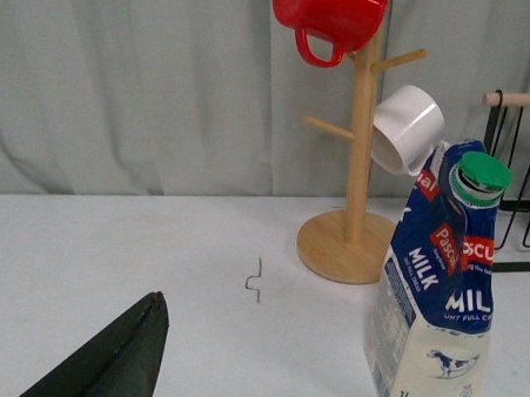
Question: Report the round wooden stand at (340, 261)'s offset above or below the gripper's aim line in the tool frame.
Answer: You'd move 24.2 cm down.

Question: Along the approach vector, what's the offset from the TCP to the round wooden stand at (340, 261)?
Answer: 32.7 cm or so.

